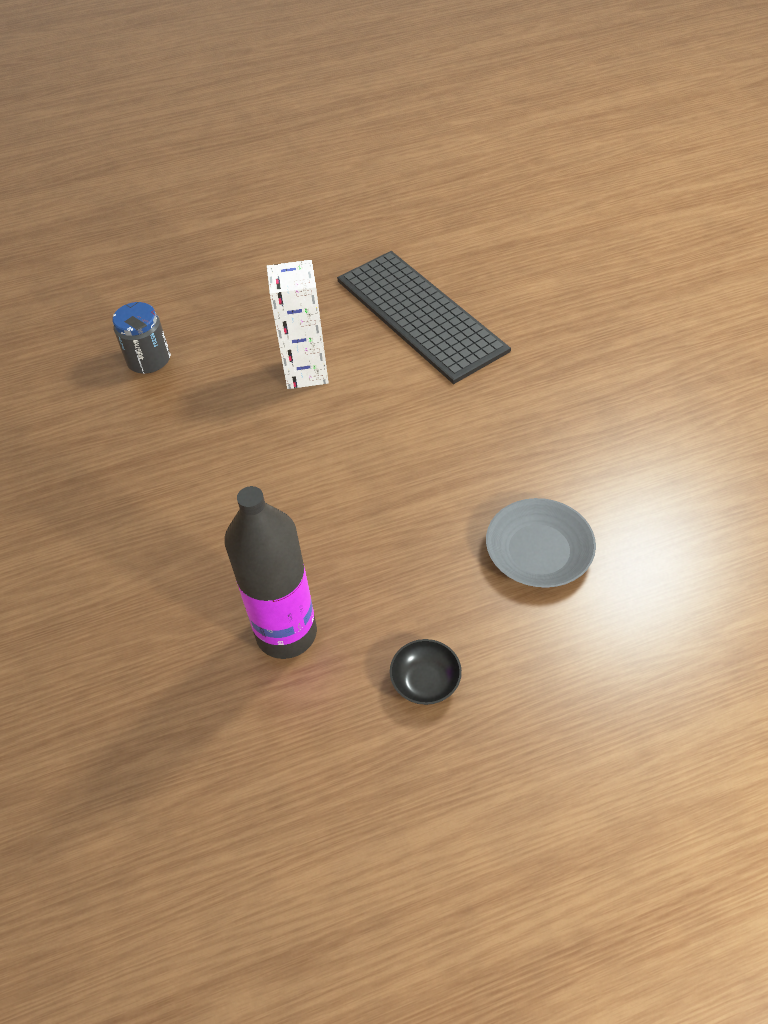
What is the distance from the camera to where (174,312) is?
1685 mm

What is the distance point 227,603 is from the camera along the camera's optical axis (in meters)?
1.290

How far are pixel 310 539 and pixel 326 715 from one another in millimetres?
290

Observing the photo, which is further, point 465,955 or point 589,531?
point 589,531

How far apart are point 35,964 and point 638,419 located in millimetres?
1154

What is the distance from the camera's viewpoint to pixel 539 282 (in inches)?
66.57

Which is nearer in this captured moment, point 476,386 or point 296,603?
point 296,603

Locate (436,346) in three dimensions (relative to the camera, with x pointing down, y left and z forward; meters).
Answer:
(-0.294, -0.093, 1.577)

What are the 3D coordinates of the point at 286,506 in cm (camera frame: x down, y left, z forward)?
(-0.9, 15.3, 139.3)

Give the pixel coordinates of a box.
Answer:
[298, 323]

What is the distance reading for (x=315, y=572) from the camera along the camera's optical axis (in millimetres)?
1316

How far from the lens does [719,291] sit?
1.653m

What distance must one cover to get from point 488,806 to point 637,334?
905 mm

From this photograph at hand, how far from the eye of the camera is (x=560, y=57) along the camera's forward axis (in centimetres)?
220.4

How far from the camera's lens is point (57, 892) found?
1.058 metres

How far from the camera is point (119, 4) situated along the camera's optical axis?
2494 mm

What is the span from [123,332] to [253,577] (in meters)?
0.654

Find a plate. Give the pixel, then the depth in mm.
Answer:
[541,542], 1325 mm
